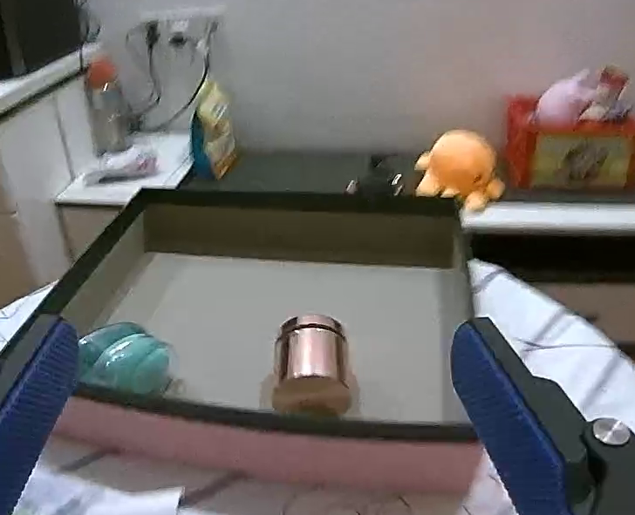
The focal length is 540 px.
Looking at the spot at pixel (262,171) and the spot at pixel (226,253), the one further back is the spot at pixel (262,171).
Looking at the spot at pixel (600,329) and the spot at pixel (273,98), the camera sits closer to the spot at pixel (600,329).
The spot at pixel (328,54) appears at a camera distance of 4.3 feet.
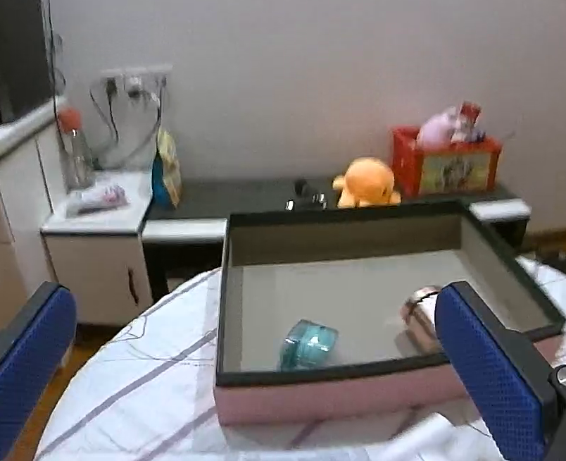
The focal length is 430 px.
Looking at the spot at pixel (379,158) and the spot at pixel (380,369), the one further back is the spot at pixel (379,158).
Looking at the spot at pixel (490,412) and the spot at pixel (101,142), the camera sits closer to the spot at pixel (490,412).
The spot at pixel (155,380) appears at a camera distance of 1.1 feet.
